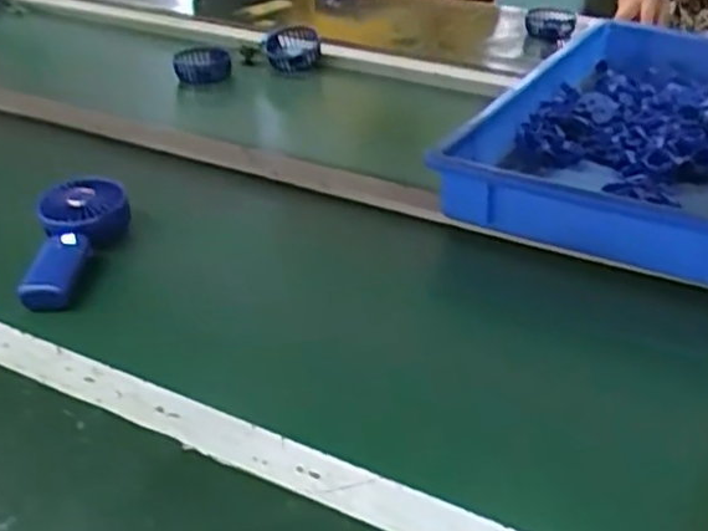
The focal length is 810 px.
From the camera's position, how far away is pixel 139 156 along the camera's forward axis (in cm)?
112.2

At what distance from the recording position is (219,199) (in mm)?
1040

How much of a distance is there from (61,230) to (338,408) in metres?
0.412

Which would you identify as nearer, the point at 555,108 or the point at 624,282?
the point at 624,282

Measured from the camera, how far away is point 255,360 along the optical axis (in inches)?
41.68

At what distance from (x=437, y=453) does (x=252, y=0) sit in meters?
1.078

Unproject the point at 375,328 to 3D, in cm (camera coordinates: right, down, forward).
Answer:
(2.8, 8.0, 101.3)

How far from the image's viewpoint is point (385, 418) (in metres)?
1.046

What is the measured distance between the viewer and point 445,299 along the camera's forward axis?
3.145 feet

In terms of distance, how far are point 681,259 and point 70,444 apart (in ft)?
1.792

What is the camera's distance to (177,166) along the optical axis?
109.6cm

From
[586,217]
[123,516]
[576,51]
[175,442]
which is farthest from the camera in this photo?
[576,51]

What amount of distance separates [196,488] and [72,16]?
139.9cm

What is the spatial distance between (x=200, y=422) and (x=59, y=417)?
107 millimetres

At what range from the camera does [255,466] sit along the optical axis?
57.2 cm

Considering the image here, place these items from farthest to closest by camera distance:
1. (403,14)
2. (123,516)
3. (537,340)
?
(403,14)
(537,340)
(123,516)

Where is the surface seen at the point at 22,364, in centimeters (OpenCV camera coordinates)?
(-27.8, 8.4, 69.1)

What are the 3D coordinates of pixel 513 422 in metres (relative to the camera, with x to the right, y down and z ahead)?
(0.201, 0.197, 1.000)

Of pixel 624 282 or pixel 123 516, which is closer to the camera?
pixel 123 516

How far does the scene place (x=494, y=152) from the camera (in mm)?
975

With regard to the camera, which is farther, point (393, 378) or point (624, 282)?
point (393, 378)

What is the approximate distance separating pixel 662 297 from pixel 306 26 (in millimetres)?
842

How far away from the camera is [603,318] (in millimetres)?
878
